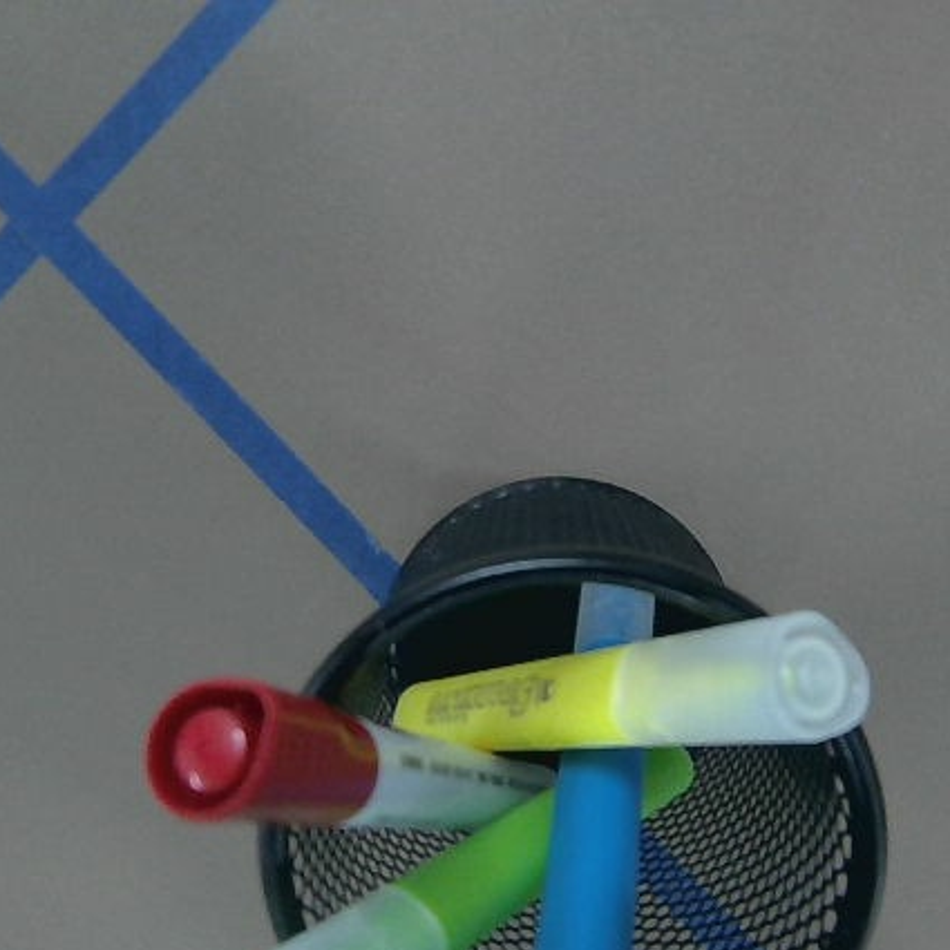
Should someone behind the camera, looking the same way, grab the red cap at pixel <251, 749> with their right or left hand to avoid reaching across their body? left
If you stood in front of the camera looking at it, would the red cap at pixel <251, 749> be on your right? yes
